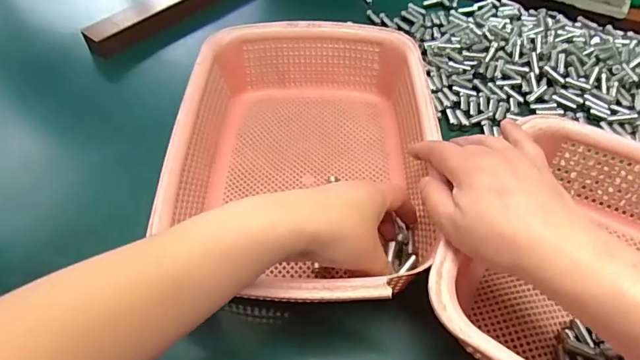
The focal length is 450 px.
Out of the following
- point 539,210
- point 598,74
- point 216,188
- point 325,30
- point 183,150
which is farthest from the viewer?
point 598,74

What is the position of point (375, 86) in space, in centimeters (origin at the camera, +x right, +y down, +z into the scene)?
(6.0, -10.2, 48.5)

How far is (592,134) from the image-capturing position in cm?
35.3

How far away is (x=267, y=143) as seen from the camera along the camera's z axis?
463 mm

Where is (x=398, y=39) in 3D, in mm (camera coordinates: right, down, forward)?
(77, -136, 437)

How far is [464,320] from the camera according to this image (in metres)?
0.267

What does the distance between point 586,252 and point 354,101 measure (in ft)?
0.974

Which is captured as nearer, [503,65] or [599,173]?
[599,173]

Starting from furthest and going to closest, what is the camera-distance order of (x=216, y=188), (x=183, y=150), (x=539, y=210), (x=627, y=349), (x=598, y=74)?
1. (x=598, y=74)
2. (x=216, y=188)
3. (x=183, y=150)
4. (x=539, y=210)
5. (x=627, y=349)

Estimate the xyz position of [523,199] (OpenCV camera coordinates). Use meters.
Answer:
(0.122, 0.012, 0.269)

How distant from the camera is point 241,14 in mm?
611

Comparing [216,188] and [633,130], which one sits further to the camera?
[633,130]

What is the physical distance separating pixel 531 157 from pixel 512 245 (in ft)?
0.242

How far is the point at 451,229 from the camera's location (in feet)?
0.929

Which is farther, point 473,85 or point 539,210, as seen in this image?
point 473,85

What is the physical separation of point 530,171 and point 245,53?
30.1 centimetres

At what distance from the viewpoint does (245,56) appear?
463mm

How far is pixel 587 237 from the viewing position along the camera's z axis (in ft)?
0.809

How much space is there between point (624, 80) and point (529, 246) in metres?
0.355

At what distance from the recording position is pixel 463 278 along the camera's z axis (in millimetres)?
357

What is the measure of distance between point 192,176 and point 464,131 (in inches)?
10.93

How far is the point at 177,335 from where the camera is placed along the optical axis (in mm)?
246

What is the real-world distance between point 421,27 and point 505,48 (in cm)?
10.6
